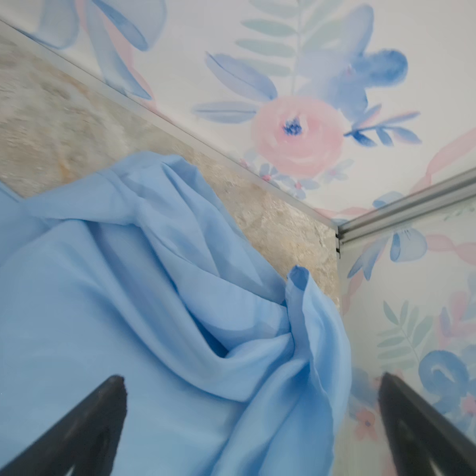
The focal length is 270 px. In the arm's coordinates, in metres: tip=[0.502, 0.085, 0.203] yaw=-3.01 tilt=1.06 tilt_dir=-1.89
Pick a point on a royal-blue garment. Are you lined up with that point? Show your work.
Royal-blue garment: at (142, 293)
Spot straight below the gripper: (141, 380)
Offset right in the image ≈ -0.010 m
Offset up in the image ≈ 0.053 m
Image right, in the arm's axes = (cos(yaw), sin(yaw)) = (cos(-3.01), sin(-3.01)) = (-0.991, -0.131)
Image up, in the arm's axes = (-sin(yaw), cos(yaw)) = (0.131, -0.991)
Move = offset right × image right + offset up × image up = -0.010 × (-0.991, -0.131) + 0.053 × (0.131, -0.991) = (0.017, -0.051) m
Target = tip + move = (0.502, 0.085) + (0.017, -0.051) = (0.519, 0.034) m
Length of the move = √(0.017² + (-0.051)²) = 0.054 m
Lined up (within 0.02 m)? 0.054 ≥ 0.02, so no
